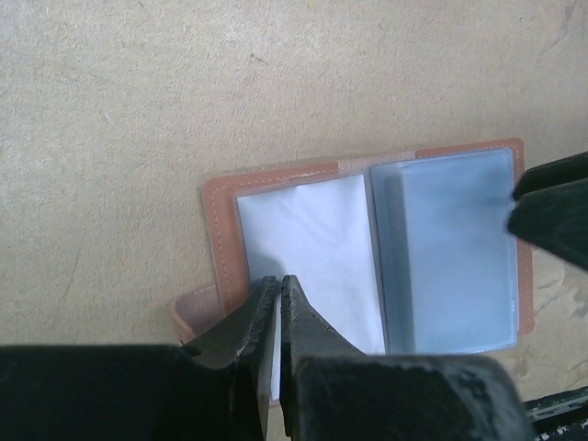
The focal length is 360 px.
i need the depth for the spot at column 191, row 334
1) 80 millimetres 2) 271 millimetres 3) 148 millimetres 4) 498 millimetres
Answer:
3
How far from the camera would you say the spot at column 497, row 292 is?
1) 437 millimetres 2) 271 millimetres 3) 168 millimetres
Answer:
3
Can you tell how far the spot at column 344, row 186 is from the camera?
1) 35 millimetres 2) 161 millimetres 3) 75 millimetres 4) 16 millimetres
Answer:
2
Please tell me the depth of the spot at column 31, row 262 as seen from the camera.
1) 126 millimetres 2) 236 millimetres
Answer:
1
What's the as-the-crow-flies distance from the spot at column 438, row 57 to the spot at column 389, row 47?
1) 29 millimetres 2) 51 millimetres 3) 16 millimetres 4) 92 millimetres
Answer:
1
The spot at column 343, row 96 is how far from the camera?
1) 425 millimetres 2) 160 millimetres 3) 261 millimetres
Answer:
2
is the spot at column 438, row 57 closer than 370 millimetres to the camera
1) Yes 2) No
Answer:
1
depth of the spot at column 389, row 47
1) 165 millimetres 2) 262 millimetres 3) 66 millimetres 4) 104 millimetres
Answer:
1
